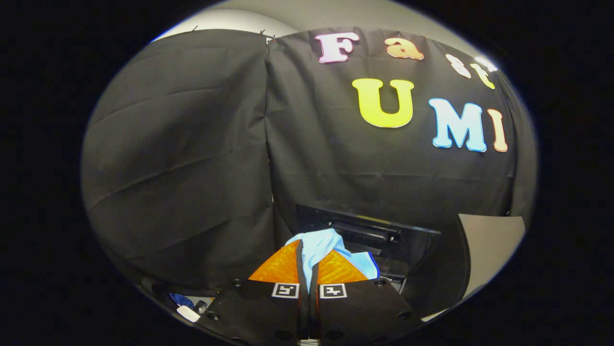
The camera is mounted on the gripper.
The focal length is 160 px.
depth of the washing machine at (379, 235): 0.296 m
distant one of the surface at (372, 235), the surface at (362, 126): The surface at (362, 126)
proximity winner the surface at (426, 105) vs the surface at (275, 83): The surface at (426, 105)
